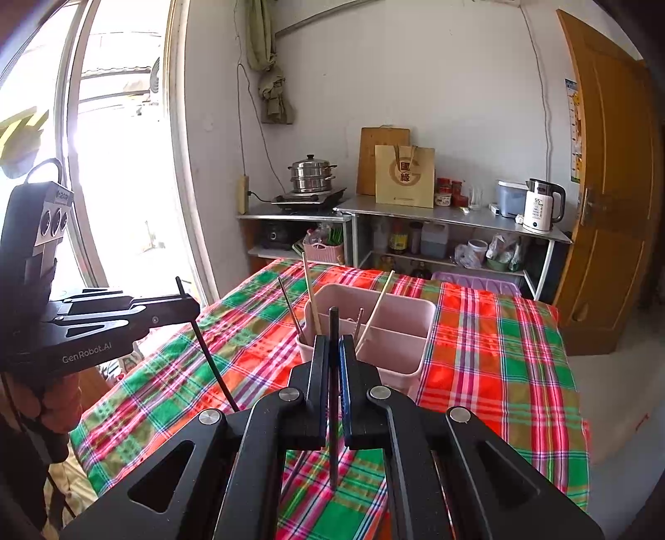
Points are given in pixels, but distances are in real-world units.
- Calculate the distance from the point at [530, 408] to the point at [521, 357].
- 0.12 meters
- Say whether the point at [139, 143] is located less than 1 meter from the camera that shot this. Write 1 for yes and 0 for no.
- 0
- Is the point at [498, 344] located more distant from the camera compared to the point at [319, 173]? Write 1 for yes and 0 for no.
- 0
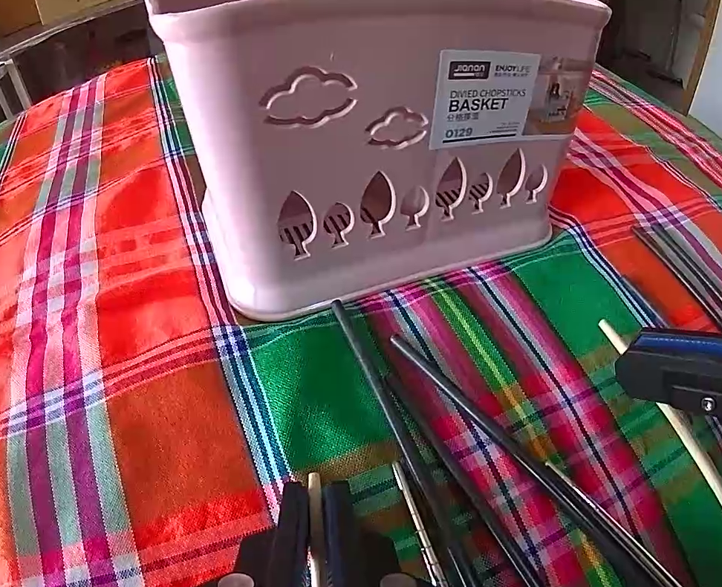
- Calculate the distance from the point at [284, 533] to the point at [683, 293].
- 0.20 meters
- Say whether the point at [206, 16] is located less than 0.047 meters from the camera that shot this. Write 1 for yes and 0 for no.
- 0
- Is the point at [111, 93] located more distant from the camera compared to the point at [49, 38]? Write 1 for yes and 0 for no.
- 0
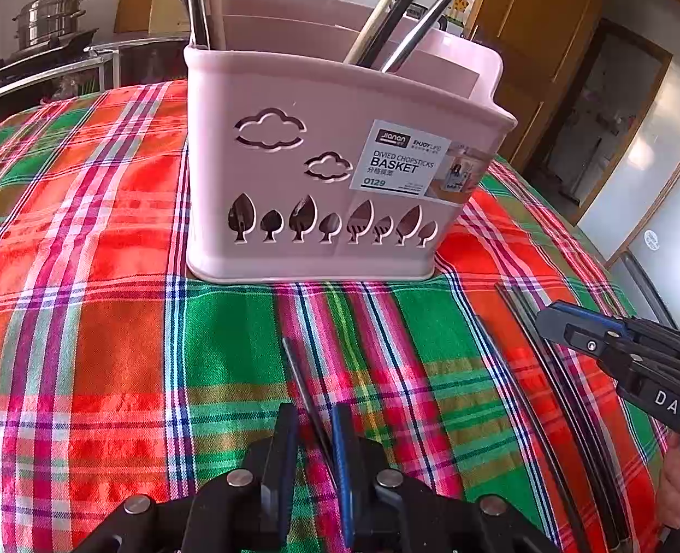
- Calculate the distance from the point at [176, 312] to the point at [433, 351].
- 0.13 meters
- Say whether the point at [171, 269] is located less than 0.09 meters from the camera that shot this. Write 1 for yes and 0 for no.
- 0
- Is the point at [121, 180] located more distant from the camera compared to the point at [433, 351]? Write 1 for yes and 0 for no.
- 1
